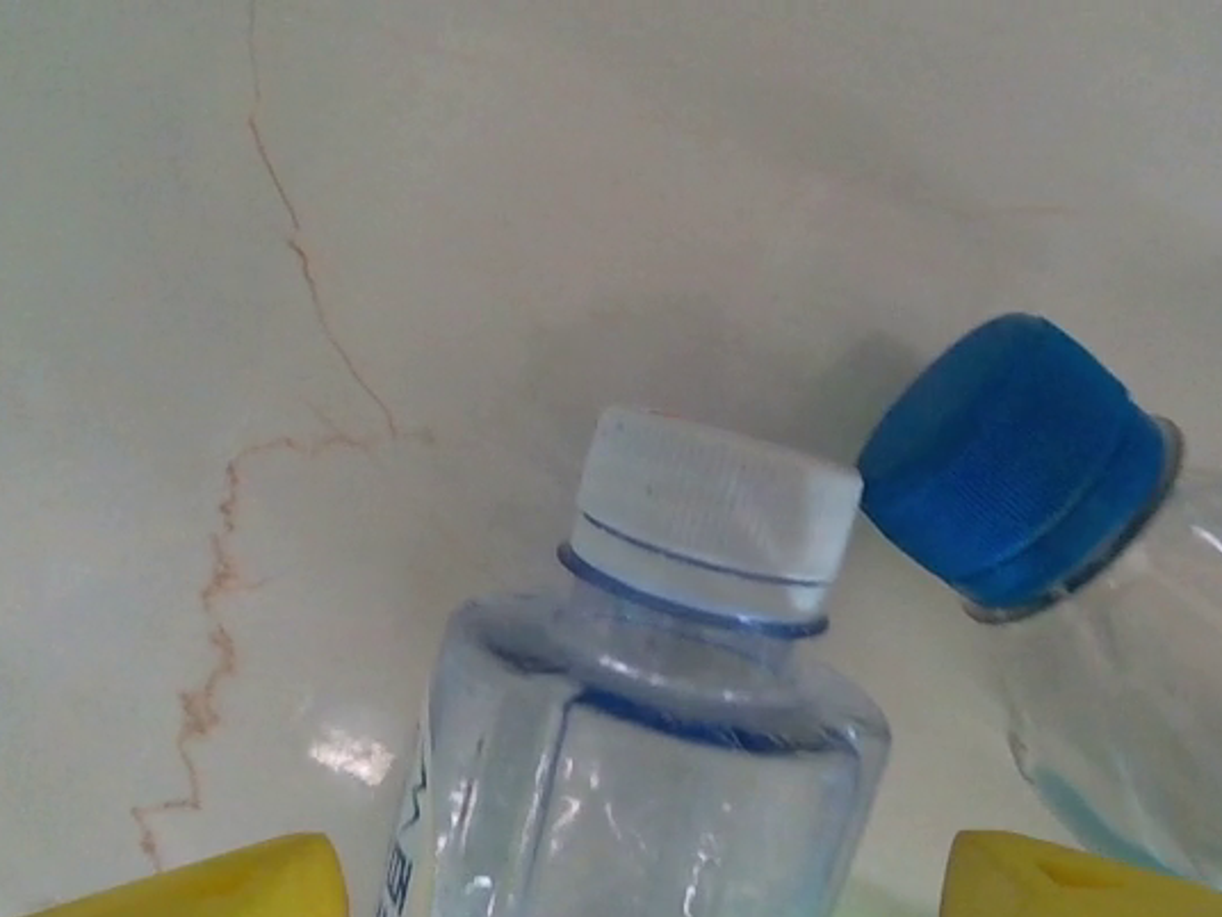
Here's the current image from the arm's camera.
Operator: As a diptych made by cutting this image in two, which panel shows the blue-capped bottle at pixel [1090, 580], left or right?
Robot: right
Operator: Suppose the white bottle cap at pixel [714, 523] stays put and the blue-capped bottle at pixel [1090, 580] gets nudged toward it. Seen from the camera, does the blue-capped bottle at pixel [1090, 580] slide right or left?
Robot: left
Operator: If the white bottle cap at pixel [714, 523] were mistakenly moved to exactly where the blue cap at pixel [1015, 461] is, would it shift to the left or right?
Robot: right
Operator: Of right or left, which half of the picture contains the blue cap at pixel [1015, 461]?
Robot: right
